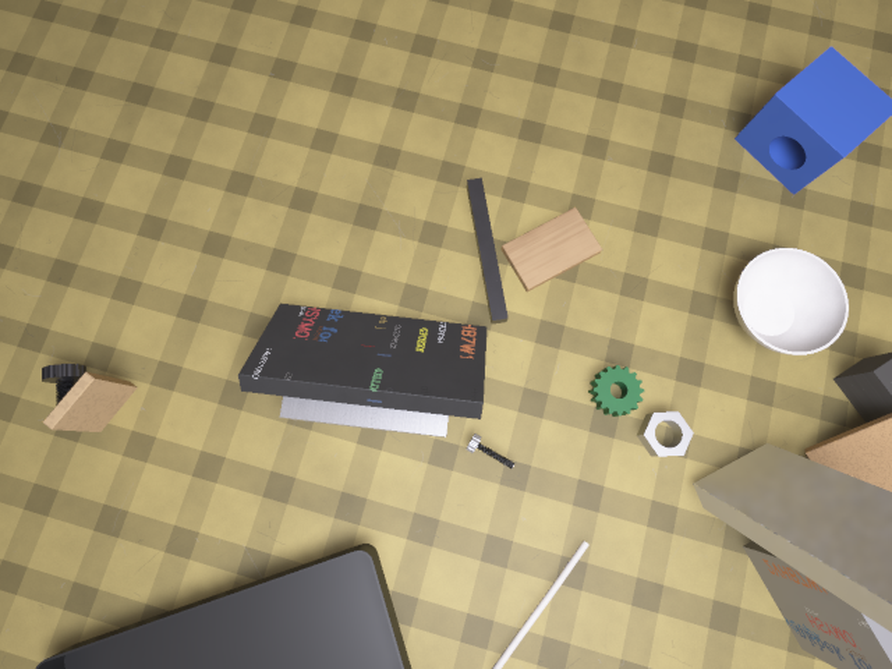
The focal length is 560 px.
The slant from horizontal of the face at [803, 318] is 46 degrees.
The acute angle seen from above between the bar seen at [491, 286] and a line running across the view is 81 degrees.
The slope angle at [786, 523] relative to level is 71 degrees.
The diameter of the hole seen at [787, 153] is 3 cm.
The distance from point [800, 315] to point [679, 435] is 14 cm.
